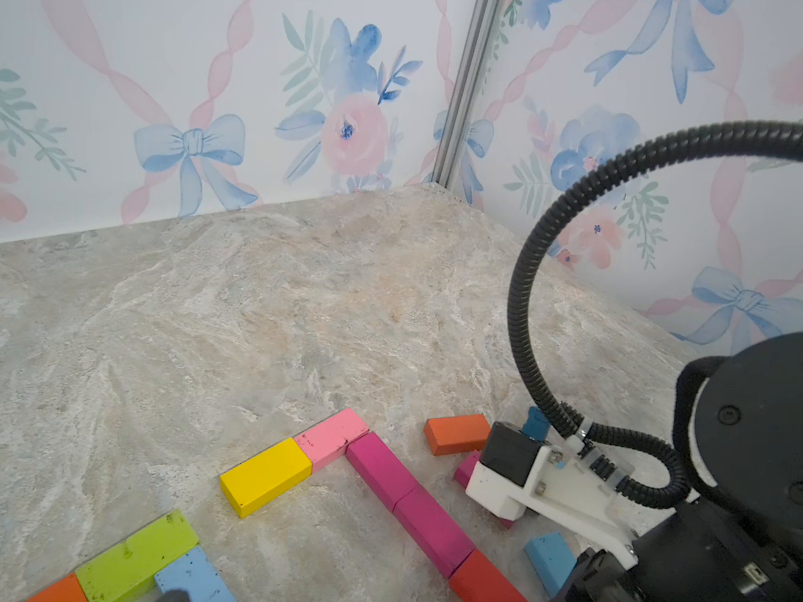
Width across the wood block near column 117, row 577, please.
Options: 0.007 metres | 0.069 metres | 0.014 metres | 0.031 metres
0.031 metres

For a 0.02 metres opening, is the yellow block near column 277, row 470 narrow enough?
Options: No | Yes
No

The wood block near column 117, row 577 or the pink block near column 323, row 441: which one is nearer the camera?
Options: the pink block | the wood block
the wood block

